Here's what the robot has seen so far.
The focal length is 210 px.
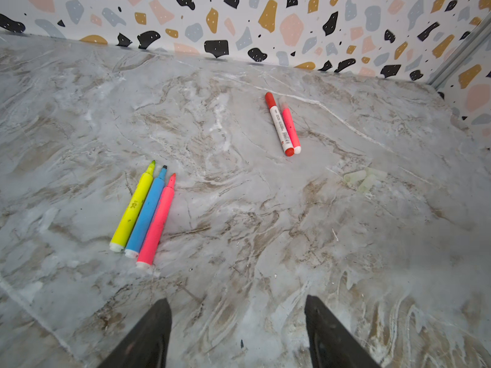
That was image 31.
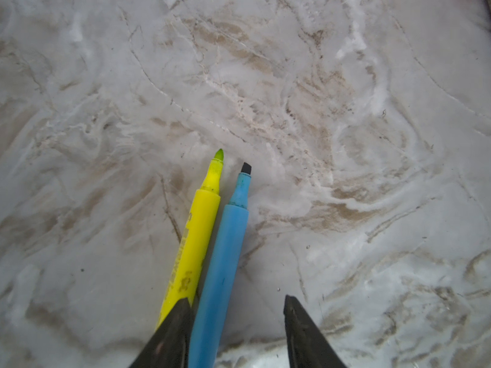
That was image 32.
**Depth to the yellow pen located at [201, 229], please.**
4.5 inches

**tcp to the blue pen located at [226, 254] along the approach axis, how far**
1.0 inches

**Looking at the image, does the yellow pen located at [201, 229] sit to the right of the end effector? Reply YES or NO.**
NO

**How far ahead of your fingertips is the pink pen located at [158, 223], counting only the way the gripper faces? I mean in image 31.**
5.8 inches

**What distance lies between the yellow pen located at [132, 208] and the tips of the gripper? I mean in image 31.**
8.1 inches

